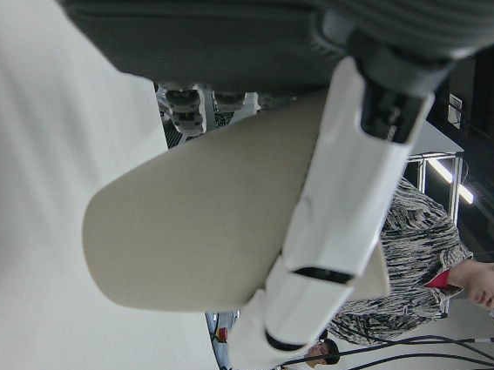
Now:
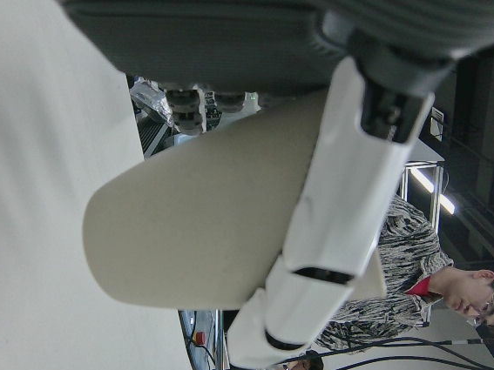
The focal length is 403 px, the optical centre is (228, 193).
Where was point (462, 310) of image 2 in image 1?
[484, 302]
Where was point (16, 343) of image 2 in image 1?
[69, 354]
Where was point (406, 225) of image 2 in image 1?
[425, 218]
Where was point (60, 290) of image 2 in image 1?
[103, 300]
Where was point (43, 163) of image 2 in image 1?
[86, 181]
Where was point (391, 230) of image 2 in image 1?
[410, 224]
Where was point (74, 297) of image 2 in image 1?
[115, 306]
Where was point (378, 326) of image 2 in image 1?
[396, 318]
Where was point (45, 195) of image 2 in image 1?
hidden
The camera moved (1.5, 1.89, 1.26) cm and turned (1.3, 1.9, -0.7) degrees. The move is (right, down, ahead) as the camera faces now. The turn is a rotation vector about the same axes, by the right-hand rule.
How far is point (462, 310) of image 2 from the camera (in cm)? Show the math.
Match in image 1: (484, 302)
Lens distortion: small
Corrected for the turn = (484, 302) rotated by (-1.3, -1.9, 0.7) degrees = (466, 313)
Shift in x = 466 − 462 = 4 px, too small to triangulate
Estimated depth ≈ 138.7 cm
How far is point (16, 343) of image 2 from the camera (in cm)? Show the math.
Match in image 1: (69, 354)
Lens distortion: small
Corrected for the turn = (69, 354) rotated by (-1.3, -1.9, 0.7) degrees = (50, 365)
Shift in x = 50 − 16 = 34 px
Pixels from centre = 50 − 228 = -178 px
Depth = (focal length × move right − pixels from centre × move ahead) ÷ shift = (403 × 1.5 − (-178) × 1.26) ÷ 34 = (604.5 − (-224.28)) ÷ 34 = 828.78 ÷ 34 = 24.4 cm
